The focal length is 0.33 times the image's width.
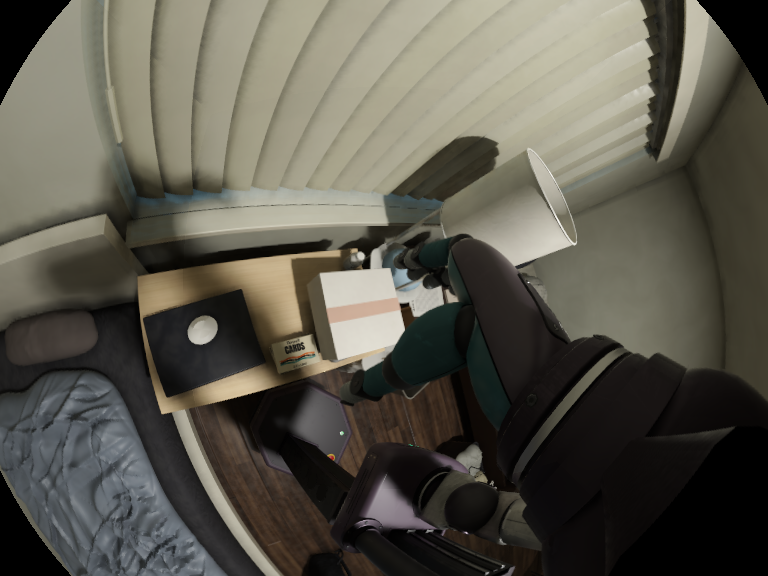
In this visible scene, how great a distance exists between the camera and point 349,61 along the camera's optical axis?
32.3 cm

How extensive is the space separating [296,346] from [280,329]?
0.251 ft

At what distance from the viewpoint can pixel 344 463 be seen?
138.8cm

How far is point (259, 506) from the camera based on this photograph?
100.1cm

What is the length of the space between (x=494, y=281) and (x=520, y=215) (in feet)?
1.661

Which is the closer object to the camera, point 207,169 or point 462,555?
point 462,555

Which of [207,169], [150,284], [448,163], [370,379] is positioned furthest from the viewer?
[448,163]

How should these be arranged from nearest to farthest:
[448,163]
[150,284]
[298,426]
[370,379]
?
[370,379], [150,284], [448,163], [298,426]

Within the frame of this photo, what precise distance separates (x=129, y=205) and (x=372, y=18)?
64.7 centimetres

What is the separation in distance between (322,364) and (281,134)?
25.45 inches

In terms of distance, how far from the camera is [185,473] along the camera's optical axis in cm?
57.0

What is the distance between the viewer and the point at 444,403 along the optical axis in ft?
6.496

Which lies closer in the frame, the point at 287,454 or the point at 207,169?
the point at 207,169

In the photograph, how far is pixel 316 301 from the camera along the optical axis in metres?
0.693

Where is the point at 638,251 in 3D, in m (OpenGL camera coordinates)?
(2.129, 0.305, -1.370)

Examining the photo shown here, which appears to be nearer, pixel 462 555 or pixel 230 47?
pixel 230 47

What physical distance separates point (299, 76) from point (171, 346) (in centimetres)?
69.3

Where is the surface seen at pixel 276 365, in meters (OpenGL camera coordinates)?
(-0.301, -0.217, -0.652)

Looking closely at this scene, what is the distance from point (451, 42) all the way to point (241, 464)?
187.1 centimetres

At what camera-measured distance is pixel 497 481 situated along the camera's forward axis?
1.615m

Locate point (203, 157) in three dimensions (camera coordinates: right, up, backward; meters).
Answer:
(-0.396, 0.286, -0.413)

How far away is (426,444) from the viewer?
177.2 cm

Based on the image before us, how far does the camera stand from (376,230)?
3.695 ft
